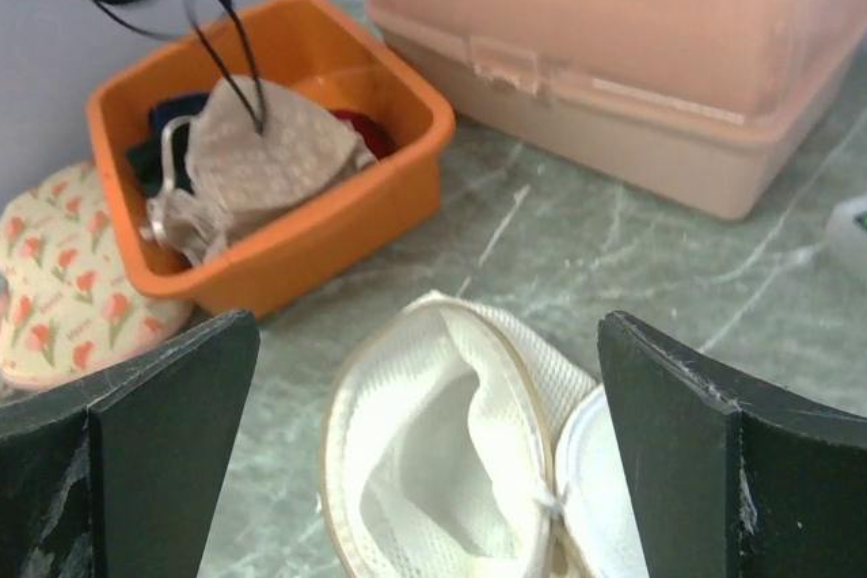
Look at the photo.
The approach-axis offset between the TCP and the laundry bag at (474, 489) is 4.7 cm.
For alignment with the laundry bag at (474, 489), the direction of travel is right.
